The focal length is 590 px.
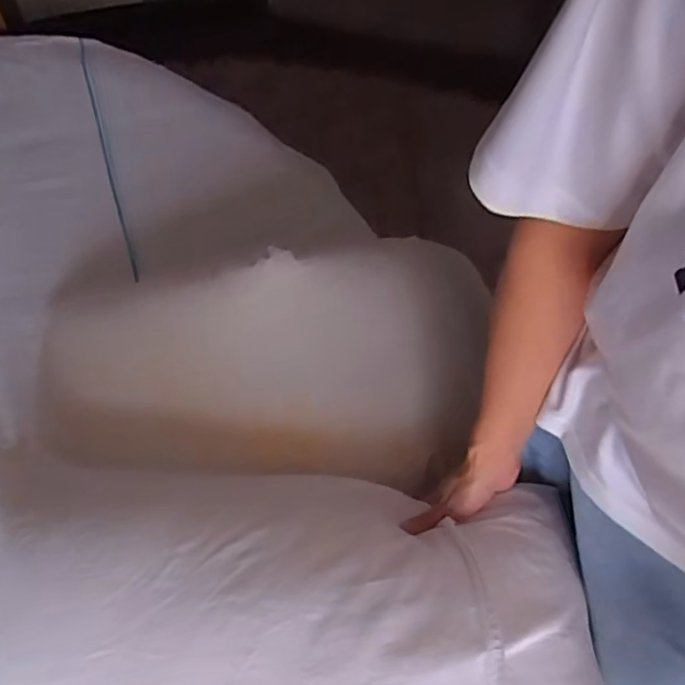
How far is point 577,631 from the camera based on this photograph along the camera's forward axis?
52.1 cm

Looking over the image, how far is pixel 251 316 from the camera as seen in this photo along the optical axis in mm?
714

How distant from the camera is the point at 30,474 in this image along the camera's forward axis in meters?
0.58

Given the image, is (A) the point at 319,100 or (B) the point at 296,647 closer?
(B) the point at 296,647

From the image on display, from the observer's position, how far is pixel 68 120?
1167 mm

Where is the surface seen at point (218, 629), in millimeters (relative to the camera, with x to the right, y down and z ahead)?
(-102, 236, 457)

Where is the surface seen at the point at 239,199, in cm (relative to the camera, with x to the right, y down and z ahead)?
(-19.6, -25.9, 112.7)

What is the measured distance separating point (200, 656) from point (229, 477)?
18.9cm

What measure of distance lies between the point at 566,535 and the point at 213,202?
2.718 ft

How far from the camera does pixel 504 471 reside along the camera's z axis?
0.56m

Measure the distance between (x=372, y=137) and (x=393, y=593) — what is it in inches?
61.09

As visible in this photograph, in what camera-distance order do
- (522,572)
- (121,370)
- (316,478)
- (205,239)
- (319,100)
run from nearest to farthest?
(522,572) < (316,478) < (121,370) < (205,239) < (319,100)

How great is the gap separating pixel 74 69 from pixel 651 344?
4.386ft

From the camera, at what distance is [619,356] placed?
0.35m

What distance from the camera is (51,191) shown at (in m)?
1.09

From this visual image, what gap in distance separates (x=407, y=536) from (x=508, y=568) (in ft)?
0.31

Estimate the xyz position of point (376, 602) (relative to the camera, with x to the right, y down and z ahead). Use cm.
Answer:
(2.8, 22.0, 48.3)

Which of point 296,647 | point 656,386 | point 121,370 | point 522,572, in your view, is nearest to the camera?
point 656,386

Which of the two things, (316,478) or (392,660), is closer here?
(392,660)

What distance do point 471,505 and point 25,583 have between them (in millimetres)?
414

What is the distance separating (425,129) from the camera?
1836 millimetres

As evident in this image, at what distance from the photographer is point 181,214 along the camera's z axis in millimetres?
1088

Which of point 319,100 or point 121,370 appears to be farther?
point 319,100
